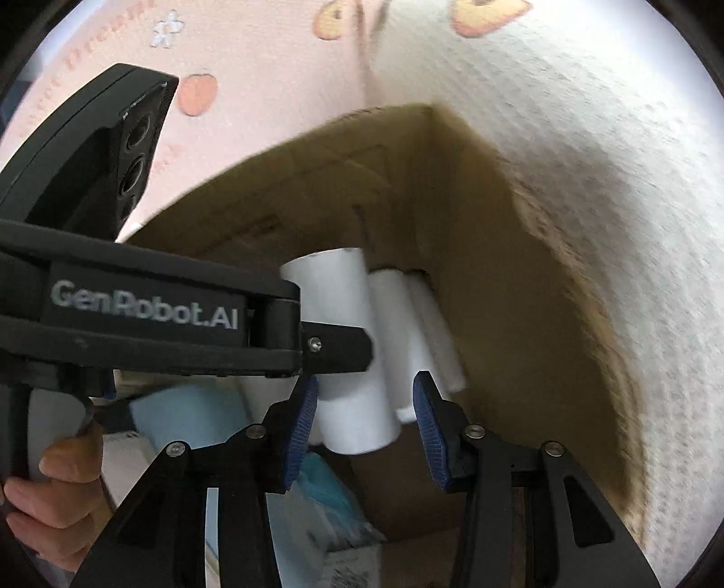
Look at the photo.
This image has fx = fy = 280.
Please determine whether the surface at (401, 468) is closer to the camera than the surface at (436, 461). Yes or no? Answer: No.
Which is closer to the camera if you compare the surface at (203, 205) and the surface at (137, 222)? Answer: surface at (203, 205)
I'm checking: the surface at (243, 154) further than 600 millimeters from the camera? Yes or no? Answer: No.
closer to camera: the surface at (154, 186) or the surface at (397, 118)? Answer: surface at (397, 118)
